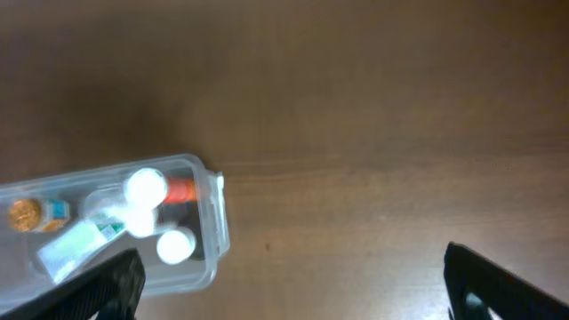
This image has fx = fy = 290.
<question>Distance of the spot at pixel [496, 98] from the lens?</question>
<answer>about 14.4 inches</answer>
<question>Along the viewing direction, how far away is the spot at pixel [302, 223]?</question>
<answer>about 14.6 inches</answer>
<question>Guess how far the spot at pixel [294, 301] is from the lens.</question>
<answer>about 14.1 inches</answer>
<question>Kindly provide the distance between the spot at pixel [340, 227] and the spot at pixel [294, 301].</question>
<answer>about 4.3 inches</answer>
